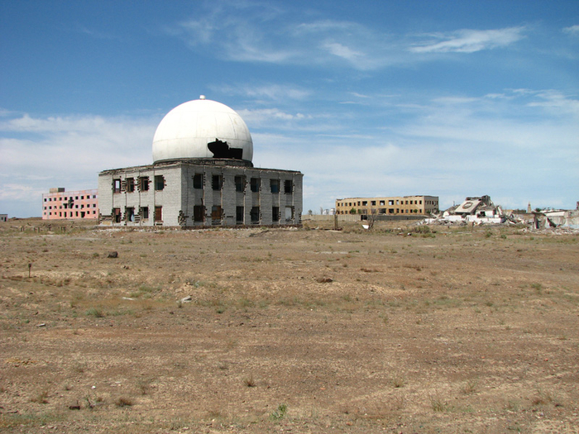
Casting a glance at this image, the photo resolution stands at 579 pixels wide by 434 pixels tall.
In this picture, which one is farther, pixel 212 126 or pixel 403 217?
pixel 403 217

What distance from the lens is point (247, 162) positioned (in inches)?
1893

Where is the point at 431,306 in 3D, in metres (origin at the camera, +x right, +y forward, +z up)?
(4.06, 13.27, -2.56)

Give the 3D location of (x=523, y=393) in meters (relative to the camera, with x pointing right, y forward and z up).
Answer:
(3.42, 6.78, -2.58)

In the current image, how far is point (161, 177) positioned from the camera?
1711 inches

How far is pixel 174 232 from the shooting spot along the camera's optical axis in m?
38.7

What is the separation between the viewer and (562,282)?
17125mm

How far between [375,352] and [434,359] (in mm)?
1067

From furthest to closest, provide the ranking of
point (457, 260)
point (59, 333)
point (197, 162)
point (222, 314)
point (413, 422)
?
point (197, 162), point (457, 260), point (222, 314), point (59, 333), point (413, 422)

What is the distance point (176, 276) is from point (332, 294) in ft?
18.5

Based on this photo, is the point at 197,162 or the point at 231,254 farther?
the point at 197,162

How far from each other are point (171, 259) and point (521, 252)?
64.9 ft

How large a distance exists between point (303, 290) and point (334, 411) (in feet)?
28.5

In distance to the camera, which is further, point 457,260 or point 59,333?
point 457,260

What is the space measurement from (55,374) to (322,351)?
4.53 meters

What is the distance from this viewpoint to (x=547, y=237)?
38000 millimetres

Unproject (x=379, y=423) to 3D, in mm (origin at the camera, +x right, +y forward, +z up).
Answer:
(1109, 5727, -2555)

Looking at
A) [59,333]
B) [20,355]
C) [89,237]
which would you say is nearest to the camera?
[20,355]

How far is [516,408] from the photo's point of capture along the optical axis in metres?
6.18

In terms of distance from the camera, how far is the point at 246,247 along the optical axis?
27250 mm

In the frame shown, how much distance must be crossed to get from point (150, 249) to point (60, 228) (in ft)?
77.6

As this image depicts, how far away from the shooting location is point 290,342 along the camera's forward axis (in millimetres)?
9297

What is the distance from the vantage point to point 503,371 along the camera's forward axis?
25.4 feet
